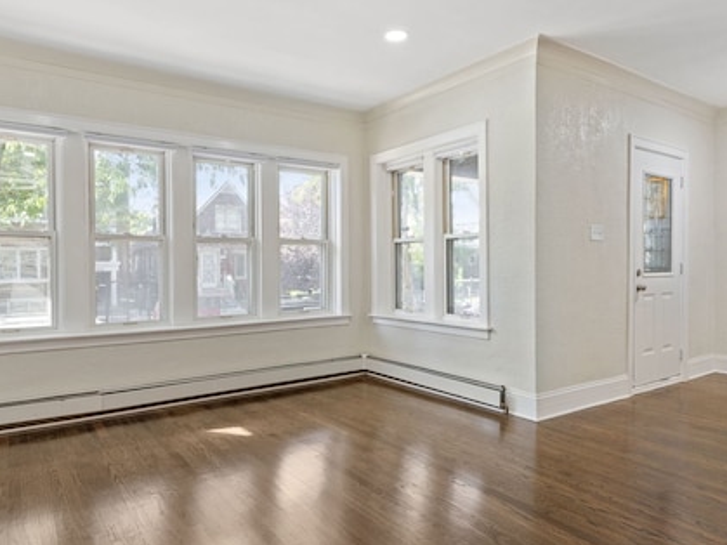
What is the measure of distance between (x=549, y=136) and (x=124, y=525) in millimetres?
3603

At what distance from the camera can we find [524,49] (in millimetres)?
3887

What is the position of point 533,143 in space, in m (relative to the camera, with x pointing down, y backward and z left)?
(-0.93, -3.90, -1.23)

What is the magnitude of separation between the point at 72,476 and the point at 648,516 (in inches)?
114

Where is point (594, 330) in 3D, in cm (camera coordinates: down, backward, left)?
(47, -427, -184)

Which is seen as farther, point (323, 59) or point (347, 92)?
point (347, 92)

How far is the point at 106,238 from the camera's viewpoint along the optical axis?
164 inches

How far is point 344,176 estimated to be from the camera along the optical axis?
5439mm

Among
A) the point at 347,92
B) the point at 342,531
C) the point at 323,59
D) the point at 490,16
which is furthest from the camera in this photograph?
the point at 347,92

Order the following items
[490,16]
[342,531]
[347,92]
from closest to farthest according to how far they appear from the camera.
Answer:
1. [342,531]
2. [490,16]
3. [347,92]

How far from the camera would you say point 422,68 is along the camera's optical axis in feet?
14.3

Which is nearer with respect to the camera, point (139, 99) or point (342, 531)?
point (342, 531)

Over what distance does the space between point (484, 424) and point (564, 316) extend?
1.03 meters

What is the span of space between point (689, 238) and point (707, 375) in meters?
1.39

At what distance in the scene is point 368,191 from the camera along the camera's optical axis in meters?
5.58

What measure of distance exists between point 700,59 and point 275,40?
3.25m

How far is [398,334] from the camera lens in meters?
5.22

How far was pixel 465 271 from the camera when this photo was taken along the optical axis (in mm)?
4669

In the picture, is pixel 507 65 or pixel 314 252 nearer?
pixel 507 65

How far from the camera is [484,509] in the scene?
2.45 meters

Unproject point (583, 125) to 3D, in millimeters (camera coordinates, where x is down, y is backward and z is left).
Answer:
(-1138, -4204, -1715)

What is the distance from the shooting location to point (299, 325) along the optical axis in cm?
513

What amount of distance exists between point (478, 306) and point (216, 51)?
287 cm
